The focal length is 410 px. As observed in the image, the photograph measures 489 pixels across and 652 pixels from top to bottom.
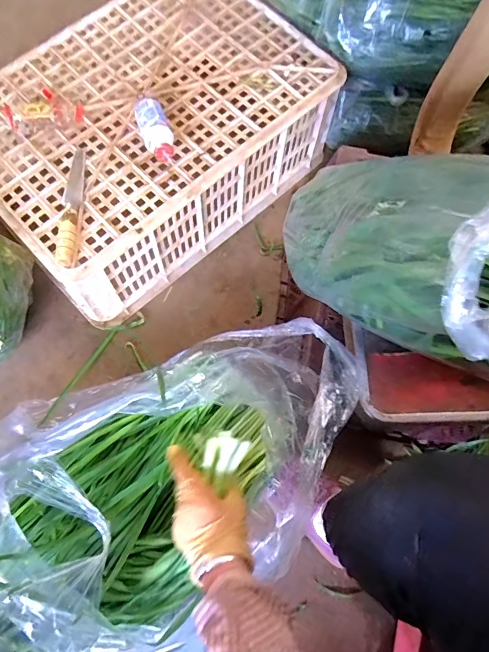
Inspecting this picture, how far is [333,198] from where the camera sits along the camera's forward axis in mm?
410

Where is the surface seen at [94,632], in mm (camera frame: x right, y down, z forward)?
(-174, 356, 430)

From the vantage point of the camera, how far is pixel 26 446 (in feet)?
1.808

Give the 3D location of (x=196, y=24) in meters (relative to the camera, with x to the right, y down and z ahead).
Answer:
(-0.083, -0.503, 0.733)

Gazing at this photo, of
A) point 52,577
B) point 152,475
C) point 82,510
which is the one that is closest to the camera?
point 52,577

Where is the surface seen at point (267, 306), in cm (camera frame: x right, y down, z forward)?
(4.0, -3.1, 75.3)

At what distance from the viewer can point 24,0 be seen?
107.0cm

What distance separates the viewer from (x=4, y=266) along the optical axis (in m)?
0.575

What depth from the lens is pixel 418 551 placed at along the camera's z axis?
10.15 inches

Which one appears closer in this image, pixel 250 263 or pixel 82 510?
pixel 82 510

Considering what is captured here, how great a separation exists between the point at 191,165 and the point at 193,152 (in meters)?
0.026

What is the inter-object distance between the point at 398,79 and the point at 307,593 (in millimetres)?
845

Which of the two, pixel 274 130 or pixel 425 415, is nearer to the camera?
pixel 425 415

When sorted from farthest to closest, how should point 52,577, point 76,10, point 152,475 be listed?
point 76,10
point 152,475
point 52,577

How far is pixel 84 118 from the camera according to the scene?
25.98 inches

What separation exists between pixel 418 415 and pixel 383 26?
59.1cm

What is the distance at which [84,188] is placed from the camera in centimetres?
61.4

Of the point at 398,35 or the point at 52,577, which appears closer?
the point at 52,577

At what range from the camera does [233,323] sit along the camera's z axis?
73.8cm

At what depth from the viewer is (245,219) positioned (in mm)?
818

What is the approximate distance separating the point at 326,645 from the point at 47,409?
0.556 m

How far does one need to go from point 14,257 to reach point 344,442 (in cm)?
59.4

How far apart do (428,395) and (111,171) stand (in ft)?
1.787
